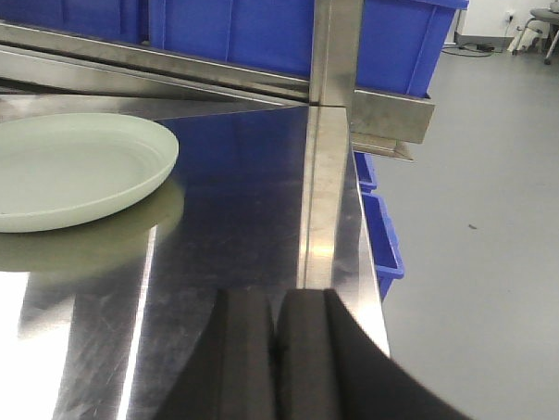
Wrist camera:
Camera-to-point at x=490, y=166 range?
91.0 inches.

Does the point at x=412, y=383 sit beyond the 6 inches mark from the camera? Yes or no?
No.

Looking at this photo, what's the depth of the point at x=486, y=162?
92.3 inches.

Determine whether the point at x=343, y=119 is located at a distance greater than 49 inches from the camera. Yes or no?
No.

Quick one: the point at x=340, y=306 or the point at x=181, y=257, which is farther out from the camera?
The point at x=181, y=257.

